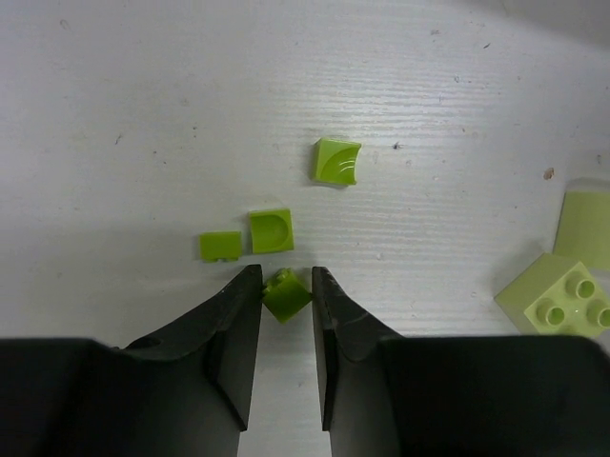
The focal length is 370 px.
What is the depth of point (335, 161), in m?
0.14
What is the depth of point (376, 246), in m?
0.16
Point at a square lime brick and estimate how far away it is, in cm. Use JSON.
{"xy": [216, 245], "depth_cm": 14.4}
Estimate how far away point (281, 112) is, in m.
0.15
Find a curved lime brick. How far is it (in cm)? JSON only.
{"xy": [272, 226], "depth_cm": 14.3}
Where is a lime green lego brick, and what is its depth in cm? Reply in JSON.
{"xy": [583, 232], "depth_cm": 15.7}
